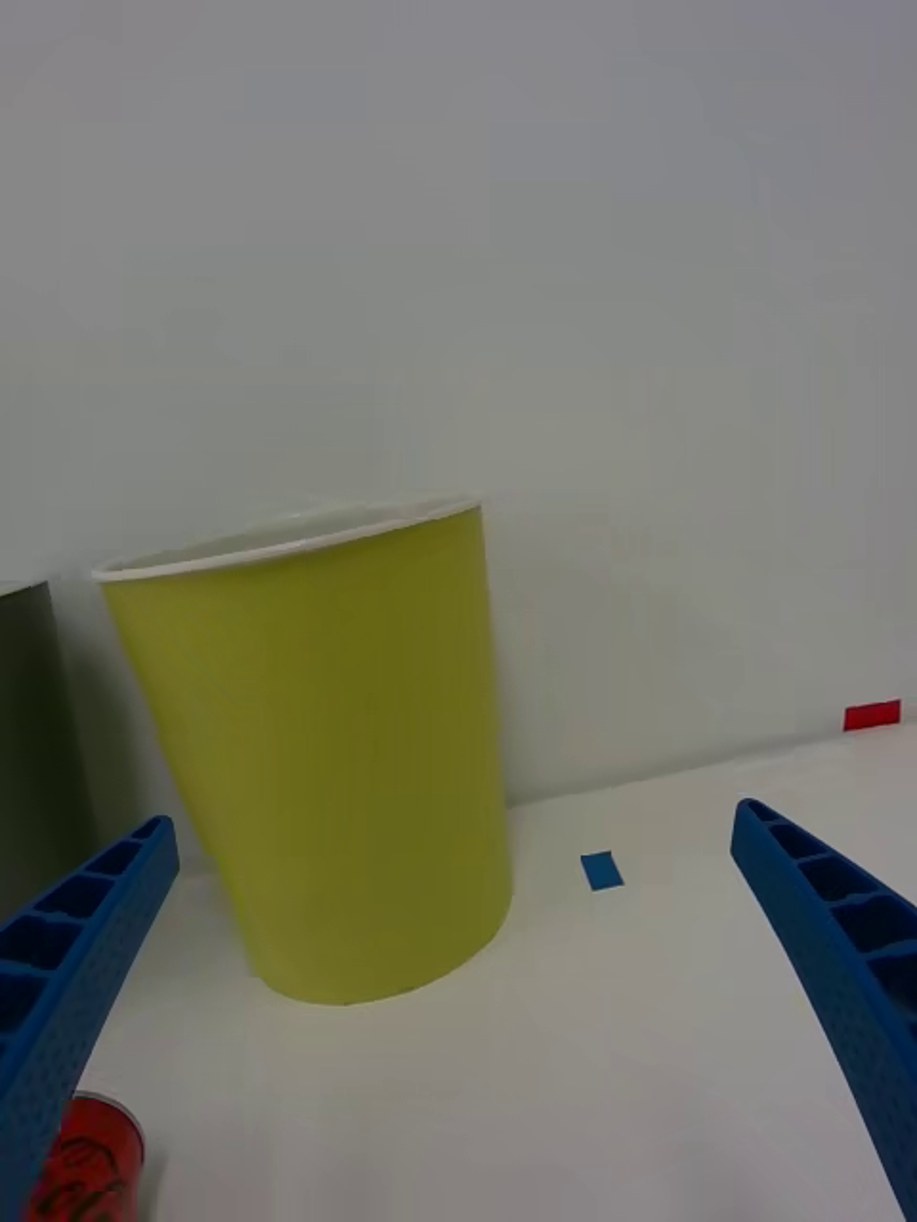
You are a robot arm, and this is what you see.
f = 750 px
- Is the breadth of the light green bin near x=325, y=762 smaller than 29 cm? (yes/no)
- yes
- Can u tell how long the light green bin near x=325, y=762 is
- Roughly 27.8 cm.
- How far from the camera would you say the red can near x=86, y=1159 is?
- Looks like 25.2 cm.
